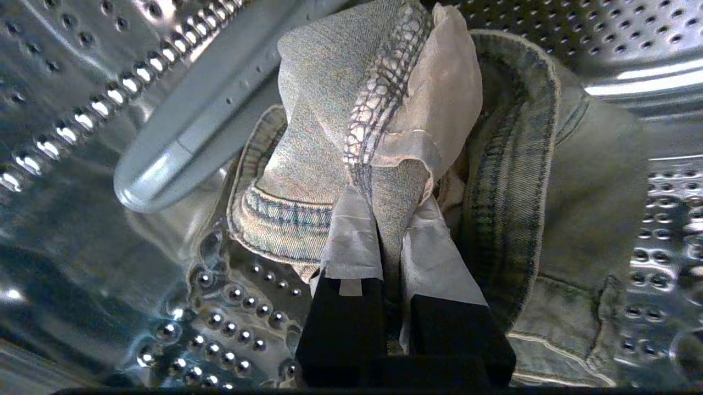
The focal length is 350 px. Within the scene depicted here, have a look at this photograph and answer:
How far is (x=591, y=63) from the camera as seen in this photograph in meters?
0.31
